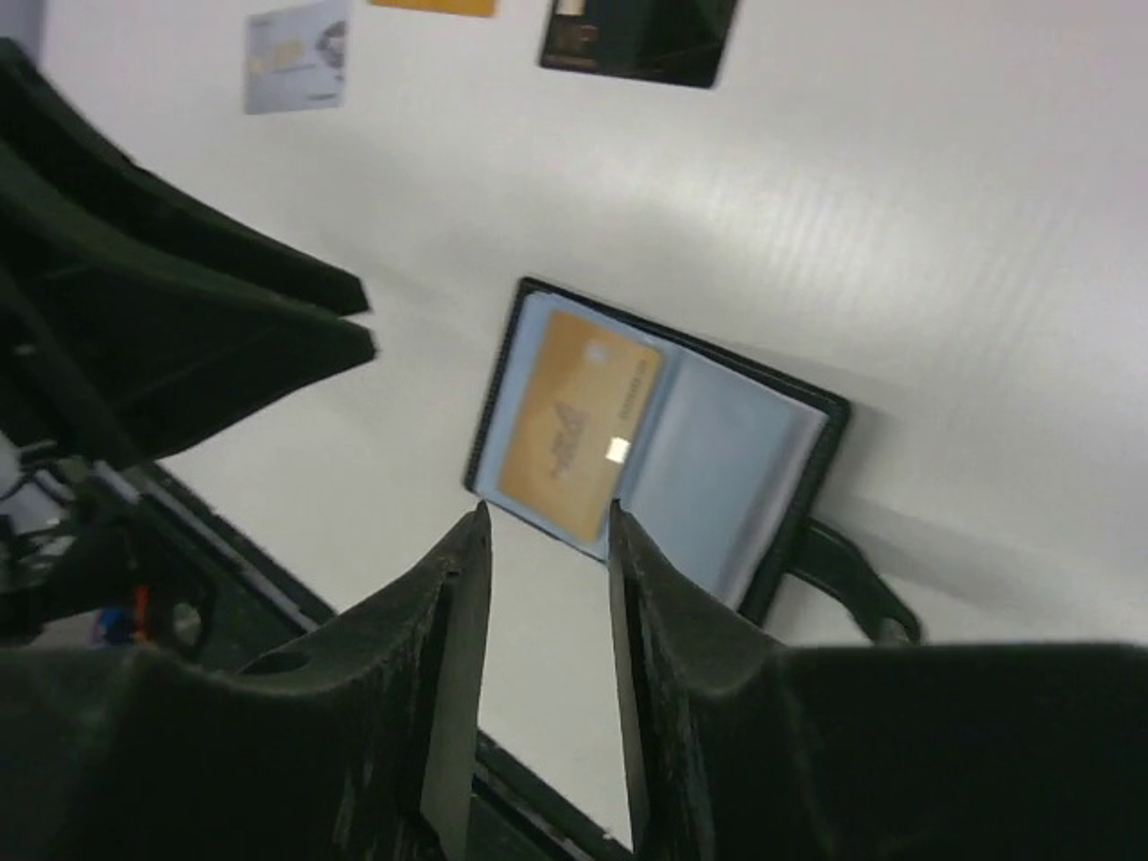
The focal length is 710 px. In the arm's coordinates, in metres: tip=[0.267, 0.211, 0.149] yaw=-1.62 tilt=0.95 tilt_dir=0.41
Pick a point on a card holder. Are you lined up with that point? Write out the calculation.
Card holder: at (736, 443)
Going straight down, the gripper lands at: (754, 469)
Gap right in the picture ≈ -0.007 m
Gap up in the picture ≈ 0.010 m
Picture right, in the arm's axes = (cos(yaw), sin(yaw)) = (cos(-1.62), sin(-1.62)) = (-0.049, -0.999)
Picture up, in the arm's axes = (-sin(yaw), cos(yaw)) = (0.999, -0.049)
Move = gap right * picture right + gap up * picture up = -0.007 * (-0.049, -0.999) + 0.010 * (0.999, -0.049) = (0.010, 0.007) m
Goal = tip + move = (0.267, 0.211) + (0.010, 0.007) = (0.277, 0.218) m
Length of the move = sqrt(0.010^2 + 0.007^2) = 0.012 m
Lined up (within 0.02 m)? 0.012 < 0.02, so yes
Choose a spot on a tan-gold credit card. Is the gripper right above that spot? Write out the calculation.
Tan-gold credit card: at (592, 377)
Going straight down, the gripper lands at: (754, 469)
Gap right in the picture ≈ -0.065 m
Gap up in the picture ≈ 0.036 m
Picture right, in the arm's axes = (cos(yaw), sin(yaw)) = (cos(-1.62), sin(-1.62)) = (-0.049, -0.999)
Picture up, in the arm's axes = (-sin(yaw), cos(yaw)) = (0.999, -0.049)
Move = gap right * picture right + gap up * picture up = -0.065 * (-0.049, -0.999) + 0.036 * (0.999, -0.049) = (0.039, 0.063) m
Goal = tip + move = (0.267, 0.211) + (0.039, 0.063) = (0.306, 0.274) m
Length of the move = sqrt(0.039^2 + 0.063^2) = 0.074 m
Lined up (within 0.02 m)? 0.074 >= 0.02, so no
